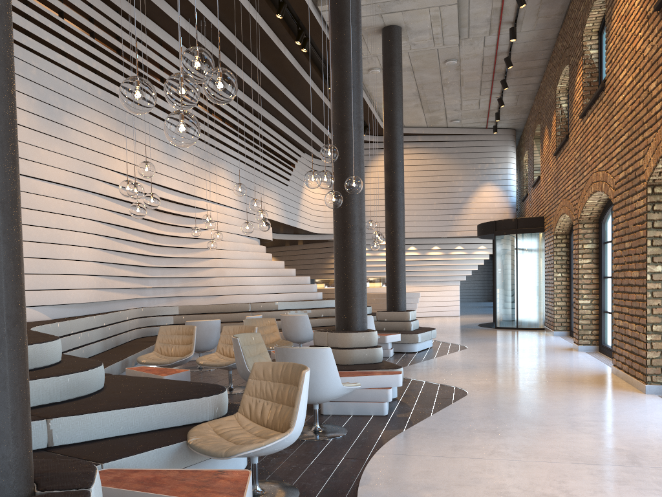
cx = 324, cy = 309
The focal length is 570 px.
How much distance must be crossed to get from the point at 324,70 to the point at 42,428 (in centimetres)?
1163

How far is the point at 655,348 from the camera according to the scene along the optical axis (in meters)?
6.05

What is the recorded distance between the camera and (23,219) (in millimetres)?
6236

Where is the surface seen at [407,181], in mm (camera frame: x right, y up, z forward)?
(2710, 4187, 18561)

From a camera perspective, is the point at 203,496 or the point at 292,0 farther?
the point at 292,0

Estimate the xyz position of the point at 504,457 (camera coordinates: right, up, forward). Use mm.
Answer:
(1270, -1039, 4018)

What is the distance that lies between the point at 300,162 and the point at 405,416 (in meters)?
12.7

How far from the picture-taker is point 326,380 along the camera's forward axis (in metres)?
4.54

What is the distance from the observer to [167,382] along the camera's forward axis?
165 inches

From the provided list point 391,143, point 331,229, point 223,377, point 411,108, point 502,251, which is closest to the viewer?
point 223,377

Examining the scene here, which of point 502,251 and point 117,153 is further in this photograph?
point 502,251

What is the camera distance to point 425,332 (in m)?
10.3

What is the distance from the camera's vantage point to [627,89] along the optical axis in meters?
6.66

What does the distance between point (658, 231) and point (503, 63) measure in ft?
27.5

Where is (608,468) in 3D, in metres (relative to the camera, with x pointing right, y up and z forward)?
(1.86, -1.04, 3.75)

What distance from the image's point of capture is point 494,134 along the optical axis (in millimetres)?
18453

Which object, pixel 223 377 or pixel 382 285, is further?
pixel 382 285

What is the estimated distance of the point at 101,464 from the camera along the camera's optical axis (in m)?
2.91

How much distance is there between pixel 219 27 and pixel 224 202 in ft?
10.4

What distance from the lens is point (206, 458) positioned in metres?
3.45

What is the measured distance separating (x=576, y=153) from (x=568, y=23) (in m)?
2.59

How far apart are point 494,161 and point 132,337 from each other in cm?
1353

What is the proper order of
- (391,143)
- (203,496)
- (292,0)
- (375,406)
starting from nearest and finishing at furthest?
(203,496) → (375,406) → (292,0) → (391,143)
